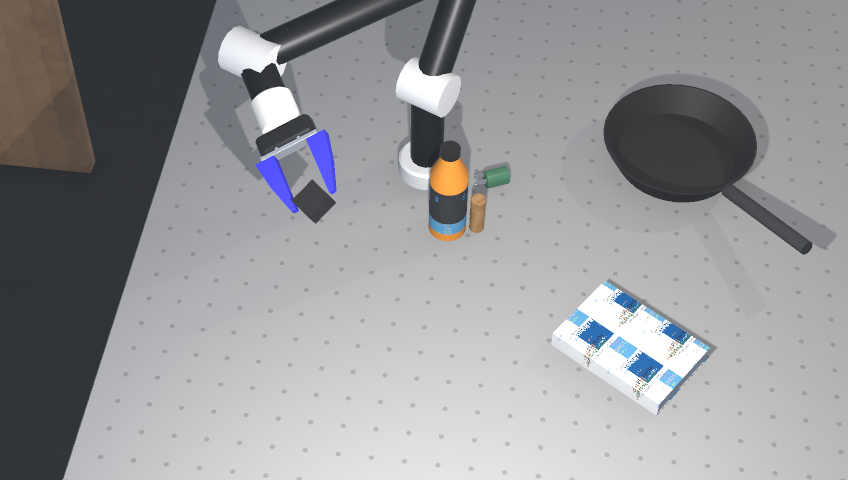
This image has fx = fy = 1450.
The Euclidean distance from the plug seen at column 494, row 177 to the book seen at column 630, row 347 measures 37 centimetres.
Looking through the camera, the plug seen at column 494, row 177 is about 224 centimetres away.
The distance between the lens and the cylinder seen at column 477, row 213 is 216 centimetres.
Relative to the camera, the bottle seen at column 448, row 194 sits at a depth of 210 centimetres.
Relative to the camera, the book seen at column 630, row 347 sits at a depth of 203 centimetres.
